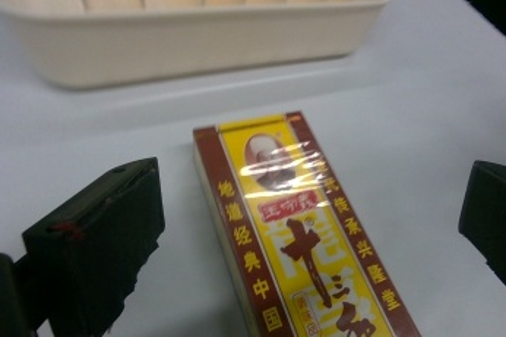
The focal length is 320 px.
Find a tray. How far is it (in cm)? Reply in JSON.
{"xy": [190, 35], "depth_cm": 16.5}
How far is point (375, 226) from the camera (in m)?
0.171
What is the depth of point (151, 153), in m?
0.164
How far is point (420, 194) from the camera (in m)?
0.191
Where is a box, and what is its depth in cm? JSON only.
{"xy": [300, 233], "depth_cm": 13.3}
